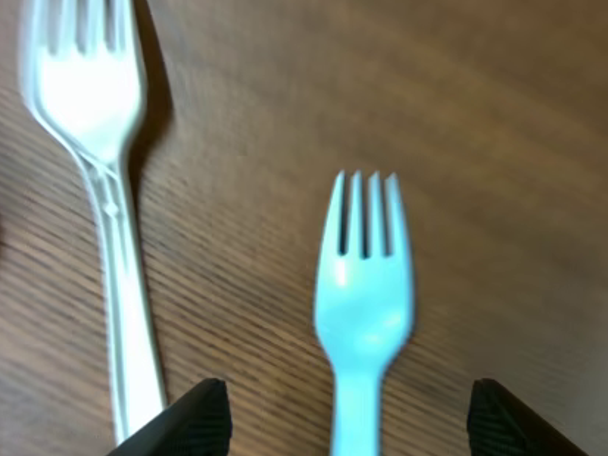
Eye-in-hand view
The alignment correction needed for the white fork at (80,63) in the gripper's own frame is 6.9 centimeters to the left and 5.8 centimeters up.
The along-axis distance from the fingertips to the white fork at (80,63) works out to 5.7 centimeters.
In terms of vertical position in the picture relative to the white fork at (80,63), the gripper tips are further down.
